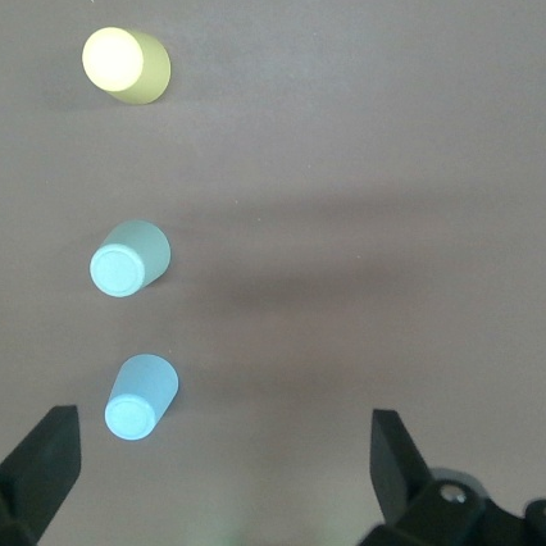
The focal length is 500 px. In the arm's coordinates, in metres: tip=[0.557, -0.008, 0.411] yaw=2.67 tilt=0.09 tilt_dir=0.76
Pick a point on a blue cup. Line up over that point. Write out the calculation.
Blue cup: at (145, 388)
Where the gripper would land: (261, 218)
Gap right in the image ≈ -0.129 m
Gap up in the image ≈ -0.180 m
Image right, in the arm's axes = (cos(yaw), sin(yaw)) = (cos(2.67), sin(2.67)) = (-0.891, 0.454)
Image up, in the arm's axes = (-sin(yaw), cos(yaw)) = (-0.454, -0.891)
Move = gap right × image right + gap up × image up = -0.129 × (-0.891, 0.454) + (-0.180) × (-0.454, -0.891) = (0.197, 0.102) m
Goal = tip + move = (0.557, -0.008) + (0.197, 0.102) = (0.754, 0.094) m
Distance to move = √(0.197² + 0.102²) = 0.222 m
Lined up to begin with (within 0.02 m)? 0.222 ≥ 0.02, so no
